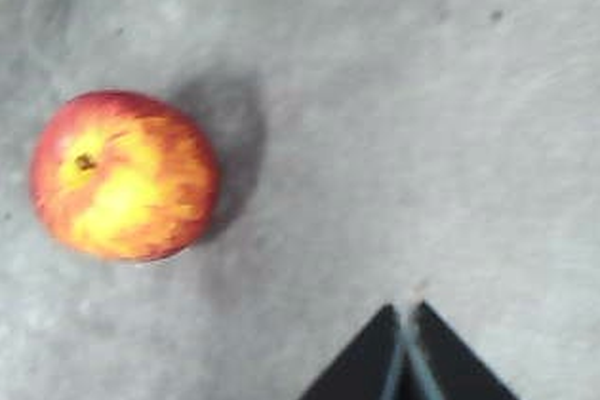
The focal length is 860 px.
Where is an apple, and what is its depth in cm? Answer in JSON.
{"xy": [124, 176], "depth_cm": 34.3}
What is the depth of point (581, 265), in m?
0.30
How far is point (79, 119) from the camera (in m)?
0.36
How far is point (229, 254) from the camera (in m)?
0.39
